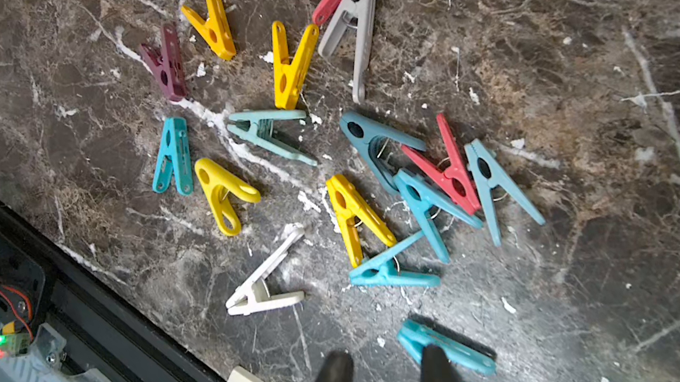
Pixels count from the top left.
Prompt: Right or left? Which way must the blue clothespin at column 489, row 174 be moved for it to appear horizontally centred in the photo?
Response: left

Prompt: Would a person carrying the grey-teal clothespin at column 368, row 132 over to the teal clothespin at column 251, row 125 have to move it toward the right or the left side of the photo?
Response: left

